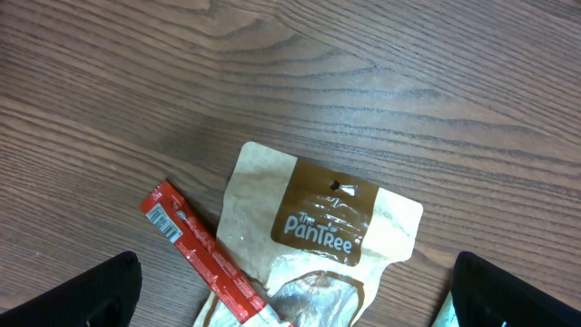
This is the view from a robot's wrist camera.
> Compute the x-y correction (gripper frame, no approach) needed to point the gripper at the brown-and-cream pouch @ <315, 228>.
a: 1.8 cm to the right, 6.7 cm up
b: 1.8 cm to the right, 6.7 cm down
b
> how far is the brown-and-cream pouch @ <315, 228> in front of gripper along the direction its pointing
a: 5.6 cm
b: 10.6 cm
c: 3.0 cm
b
